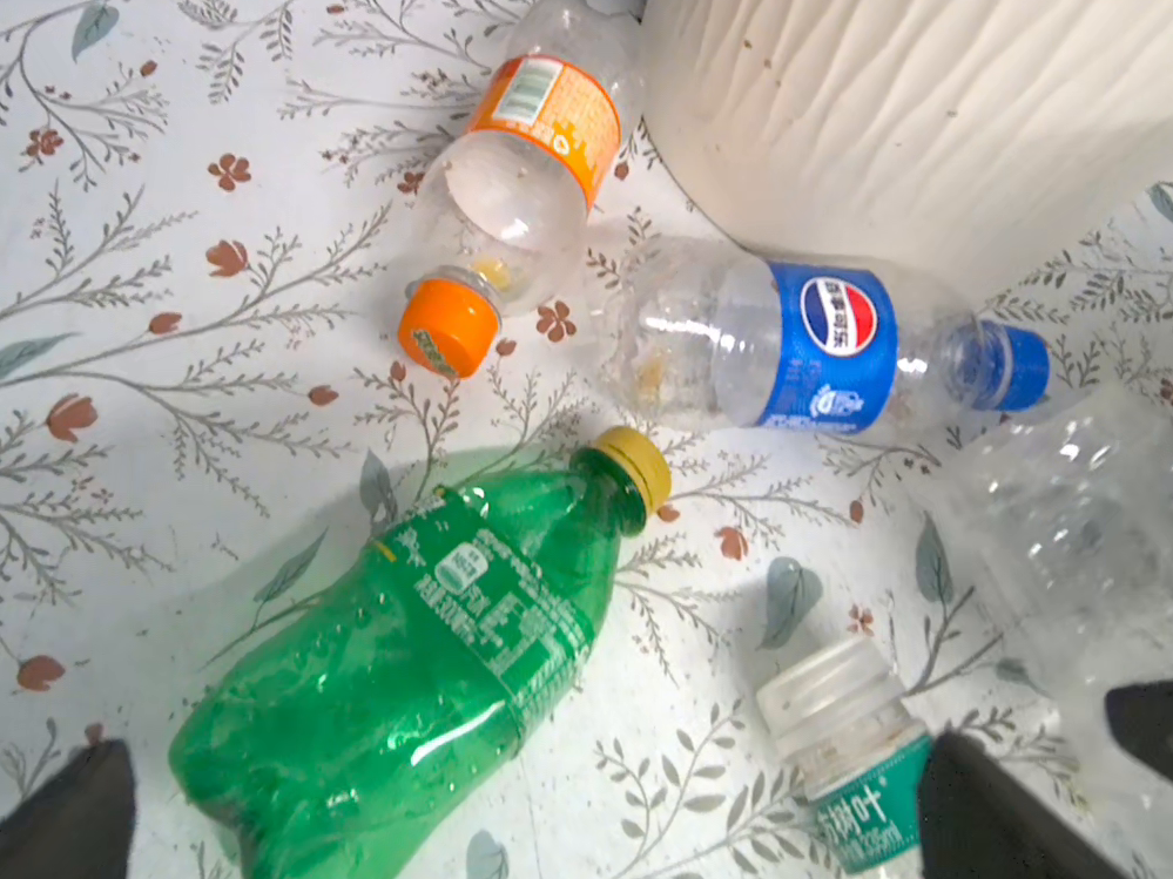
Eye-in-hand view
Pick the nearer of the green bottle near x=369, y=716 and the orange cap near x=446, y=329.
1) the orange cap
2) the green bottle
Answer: 2) the green bottle
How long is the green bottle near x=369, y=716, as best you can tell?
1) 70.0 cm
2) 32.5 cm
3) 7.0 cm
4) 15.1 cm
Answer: 4) 15.1 cm
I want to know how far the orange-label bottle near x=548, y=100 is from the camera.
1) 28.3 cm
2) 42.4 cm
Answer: 1) 28.3 cm
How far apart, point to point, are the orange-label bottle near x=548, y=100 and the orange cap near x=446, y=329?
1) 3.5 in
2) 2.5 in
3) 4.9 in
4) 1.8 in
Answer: 1) 3.5 in
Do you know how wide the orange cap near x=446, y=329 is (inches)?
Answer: 1.2 in
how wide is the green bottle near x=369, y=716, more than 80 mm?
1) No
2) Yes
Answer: 1) No
